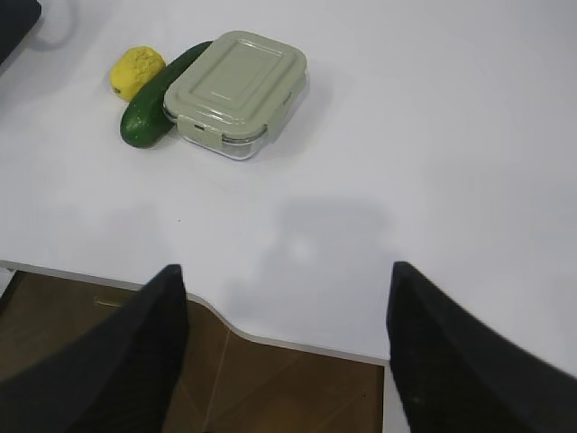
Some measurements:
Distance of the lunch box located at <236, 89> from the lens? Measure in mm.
411 mm
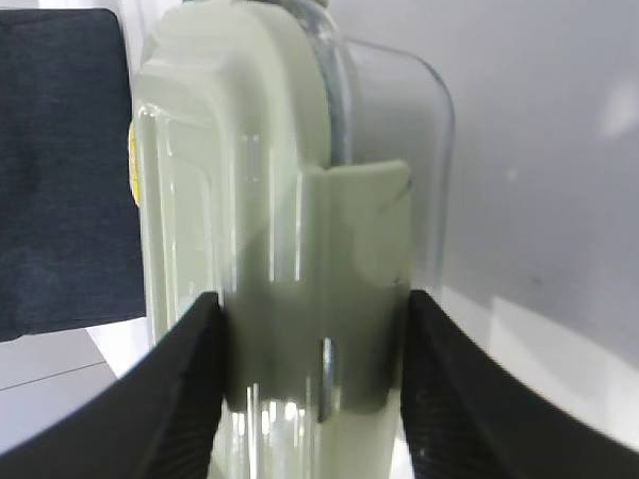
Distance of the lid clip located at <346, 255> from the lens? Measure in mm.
95 mm
